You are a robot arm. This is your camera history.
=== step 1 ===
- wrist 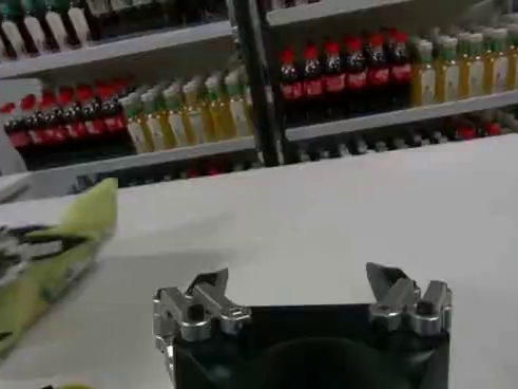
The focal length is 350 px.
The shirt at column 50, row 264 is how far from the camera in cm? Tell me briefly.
The shirt at column 50, row 264 sits about 37.9 cm away.
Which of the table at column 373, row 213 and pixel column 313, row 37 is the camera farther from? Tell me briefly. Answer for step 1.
Probably pixel column 313, row 37.
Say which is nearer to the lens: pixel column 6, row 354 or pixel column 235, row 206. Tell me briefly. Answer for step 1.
Pixel column 6, row 354 sits closer.
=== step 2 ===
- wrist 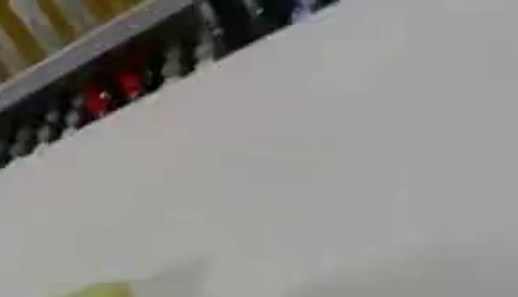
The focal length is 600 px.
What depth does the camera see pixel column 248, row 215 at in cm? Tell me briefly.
Roughly 33.2 cm from the viewpoint.
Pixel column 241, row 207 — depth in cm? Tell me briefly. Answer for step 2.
I'd estimate 34.1 cm.
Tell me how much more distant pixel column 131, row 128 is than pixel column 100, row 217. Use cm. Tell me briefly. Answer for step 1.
Pixel column 131, row 128 is 82.6 cm farther back.
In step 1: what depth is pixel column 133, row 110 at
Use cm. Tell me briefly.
Roughly 123.1 cm.
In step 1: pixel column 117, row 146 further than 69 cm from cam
yep
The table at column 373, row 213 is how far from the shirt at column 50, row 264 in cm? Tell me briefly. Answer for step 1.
Around 38.2 cm, point to point.
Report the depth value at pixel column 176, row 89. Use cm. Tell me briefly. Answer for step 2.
Roughly 49.7 cm from the viewpoint.
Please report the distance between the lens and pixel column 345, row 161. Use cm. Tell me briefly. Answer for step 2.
About 33.2 cm.
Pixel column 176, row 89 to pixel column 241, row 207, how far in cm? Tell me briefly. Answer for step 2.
I get 18.6 cm.
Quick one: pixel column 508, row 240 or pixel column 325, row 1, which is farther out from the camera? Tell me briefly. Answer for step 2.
Pixel column 325, row 1, it's more distant.
